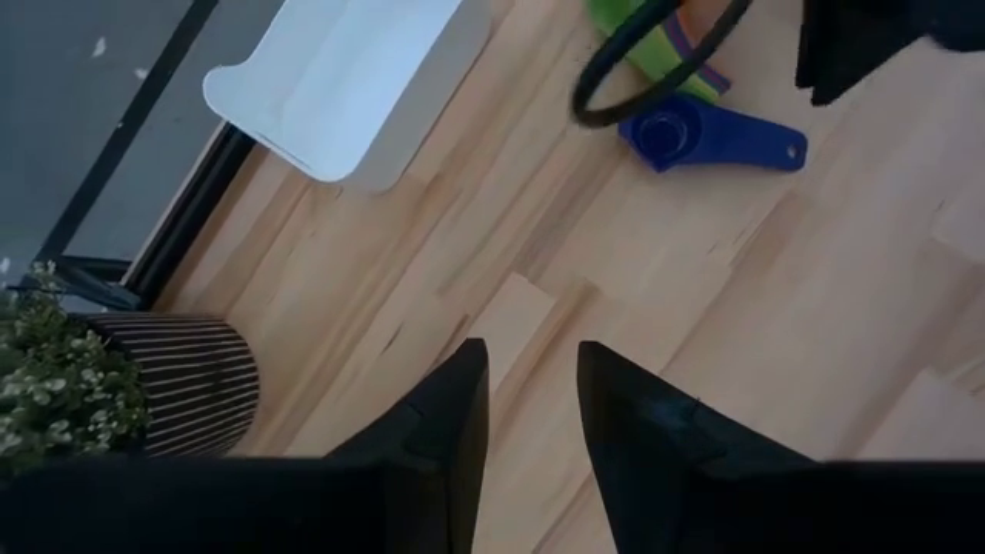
To be level with the white basket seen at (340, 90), the gripper must still advance 35.2 cm.
I need to move sideways to line up with the white basket, and the move is 14.2 cm to the left.
